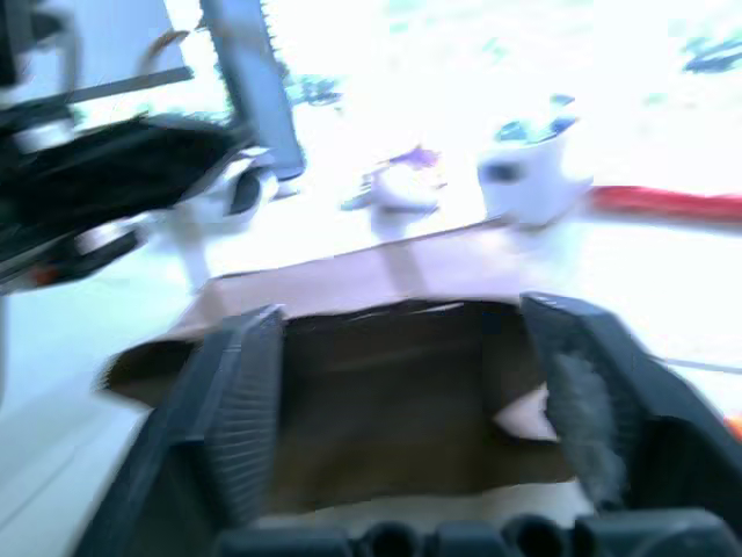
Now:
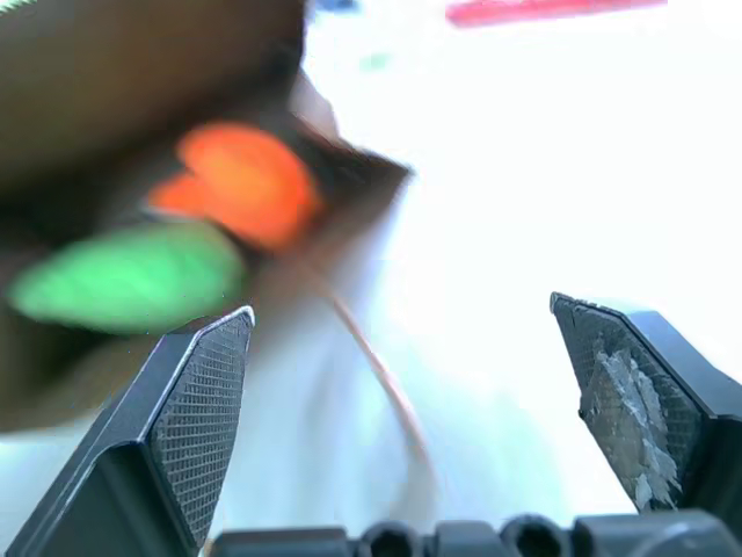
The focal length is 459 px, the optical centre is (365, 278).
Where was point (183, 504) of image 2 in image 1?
on the gripper
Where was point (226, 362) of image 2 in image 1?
on the gripper
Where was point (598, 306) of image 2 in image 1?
on the gripper
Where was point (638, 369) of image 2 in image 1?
on the gripper
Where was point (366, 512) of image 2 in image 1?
out of view
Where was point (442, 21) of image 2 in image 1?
[587, 206]
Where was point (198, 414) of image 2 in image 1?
on the gripper
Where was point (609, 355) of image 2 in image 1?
on the gripper
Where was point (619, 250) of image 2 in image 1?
out of view
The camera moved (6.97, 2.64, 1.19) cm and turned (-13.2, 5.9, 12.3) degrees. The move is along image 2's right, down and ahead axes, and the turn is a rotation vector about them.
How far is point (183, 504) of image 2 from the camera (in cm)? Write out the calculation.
In image 1: it moves with the camera, so can't triangulate
Depth by eye ~ 6.6 cm
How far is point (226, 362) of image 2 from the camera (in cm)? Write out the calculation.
In image 1: it moves with the camera, so can't triangulate
Depth by eye ~ 9.1 cm
